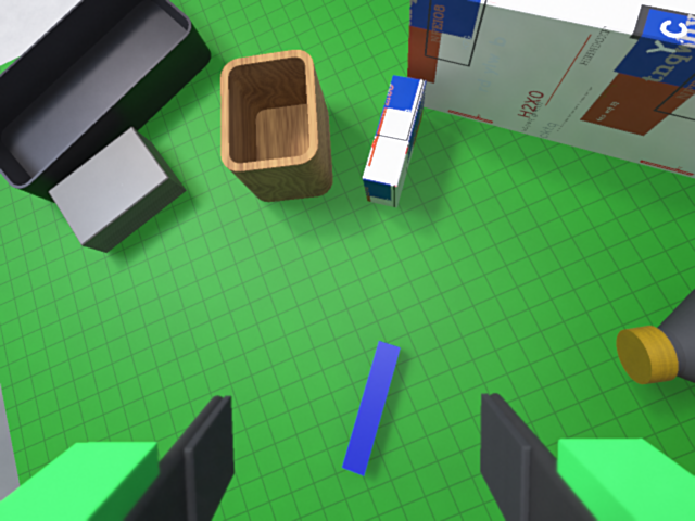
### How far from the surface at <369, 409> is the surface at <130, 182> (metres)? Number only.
0.234

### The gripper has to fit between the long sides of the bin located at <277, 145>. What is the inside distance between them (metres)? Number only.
0.052

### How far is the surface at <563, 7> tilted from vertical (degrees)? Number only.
90

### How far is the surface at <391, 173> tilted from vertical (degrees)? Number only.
90

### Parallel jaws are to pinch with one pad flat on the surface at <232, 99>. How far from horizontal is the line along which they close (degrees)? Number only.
2

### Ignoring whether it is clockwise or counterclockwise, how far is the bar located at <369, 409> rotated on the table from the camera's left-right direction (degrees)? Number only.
73

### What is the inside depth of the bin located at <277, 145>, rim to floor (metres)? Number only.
0.052

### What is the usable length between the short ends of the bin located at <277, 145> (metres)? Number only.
0.070

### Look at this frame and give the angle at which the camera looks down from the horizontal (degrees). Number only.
77

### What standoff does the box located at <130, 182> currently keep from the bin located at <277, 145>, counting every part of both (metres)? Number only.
0.054

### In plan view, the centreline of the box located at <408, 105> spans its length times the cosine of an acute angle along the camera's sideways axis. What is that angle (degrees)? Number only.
74

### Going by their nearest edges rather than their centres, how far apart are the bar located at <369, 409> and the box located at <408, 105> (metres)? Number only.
0.096

